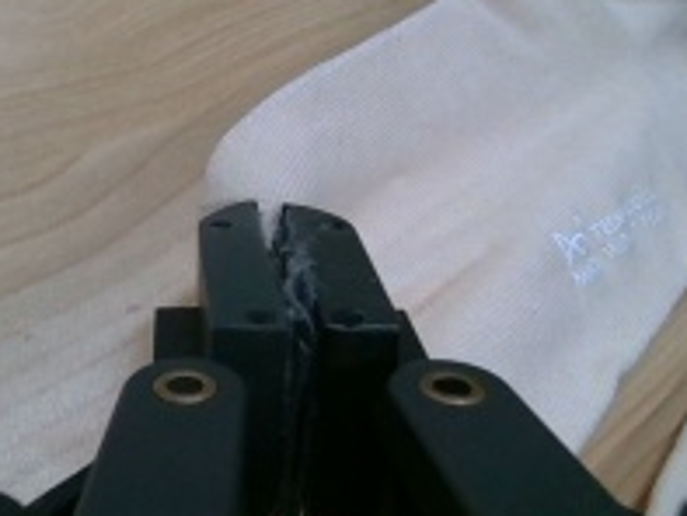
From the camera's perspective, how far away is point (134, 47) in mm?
169

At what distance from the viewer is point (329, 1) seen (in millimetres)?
204

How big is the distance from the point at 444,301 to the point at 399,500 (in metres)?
0.061

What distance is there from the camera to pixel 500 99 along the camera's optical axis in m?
0.172

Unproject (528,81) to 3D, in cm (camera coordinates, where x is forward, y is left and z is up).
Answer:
(17.7, -3.9, 3.9)

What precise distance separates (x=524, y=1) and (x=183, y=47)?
77mm

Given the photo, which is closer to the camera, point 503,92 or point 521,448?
point 521,448

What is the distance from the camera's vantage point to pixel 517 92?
0.175m

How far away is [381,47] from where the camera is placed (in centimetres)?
14.8

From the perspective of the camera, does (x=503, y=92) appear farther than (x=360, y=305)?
Yes

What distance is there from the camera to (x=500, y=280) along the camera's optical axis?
14.2 cm

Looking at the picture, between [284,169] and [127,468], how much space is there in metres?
0.072

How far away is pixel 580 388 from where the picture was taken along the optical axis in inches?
5.74

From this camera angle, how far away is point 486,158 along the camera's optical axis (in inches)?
6.52

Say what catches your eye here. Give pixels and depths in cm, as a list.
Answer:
- small printed logo (612, 231): 17.2 cm

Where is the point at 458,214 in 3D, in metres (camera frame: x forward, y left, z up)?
(0.152, -0.021, 0.008)

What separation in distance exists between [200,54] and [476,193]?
0.071 metres

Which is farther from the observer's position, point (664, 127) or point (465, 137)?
point (664, 127)
